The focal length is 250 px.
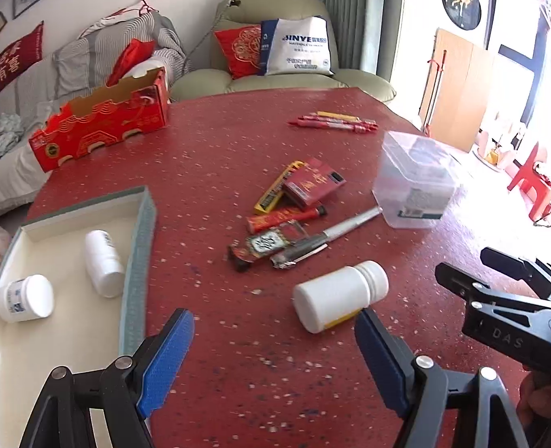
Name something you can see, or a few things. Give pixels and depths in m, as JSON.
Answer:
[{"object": "red table", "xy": [279, 395], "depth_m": 0.131}]

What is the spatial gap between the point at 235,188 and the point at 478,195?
35.9 centimetres

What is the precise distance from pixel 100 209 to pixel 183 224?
0.328 feet

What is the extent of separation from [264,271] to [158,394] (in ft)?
0.466

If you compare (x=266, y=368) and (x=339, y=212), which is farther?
(x=339, y=212)

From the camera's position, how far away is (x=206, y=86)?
87.3cm

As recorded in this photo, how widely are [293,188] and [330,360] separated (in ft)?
0.505

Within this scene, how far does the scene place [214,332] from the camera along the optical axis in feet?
0.532

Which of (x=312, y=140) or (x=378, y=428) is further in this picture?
(x=312, y=140)

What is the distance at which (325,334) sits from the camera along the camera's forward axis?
6.38 inches

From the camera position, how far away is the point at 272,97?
512mm

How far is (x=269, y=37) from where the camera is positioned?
3.056 ft

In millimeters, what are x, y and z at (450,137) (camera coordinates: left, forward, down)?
(-1422, 1577, -744)

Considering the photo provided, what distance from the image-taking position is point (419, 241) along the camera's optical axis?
0.224m

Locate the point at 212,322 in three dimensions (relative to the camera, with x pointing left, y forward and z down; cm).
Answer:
(4.6, 16.7, 7.1)

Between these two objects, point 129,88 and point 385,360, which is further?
point 129,88

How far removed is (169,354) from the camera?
0.079 metres

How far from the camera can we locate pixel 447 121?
147.8 cm
